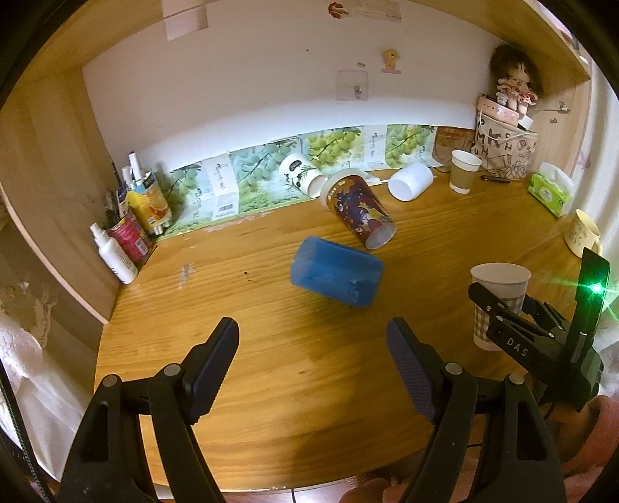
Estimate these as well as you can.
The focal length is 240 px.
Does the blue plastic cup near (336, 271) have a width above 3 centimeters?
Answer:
Yes.
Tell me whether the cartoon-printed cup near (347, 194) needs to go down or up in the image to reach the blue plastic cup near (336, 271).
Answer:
Down.
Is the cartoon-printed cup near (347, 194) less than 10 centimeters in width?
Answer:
Yes.
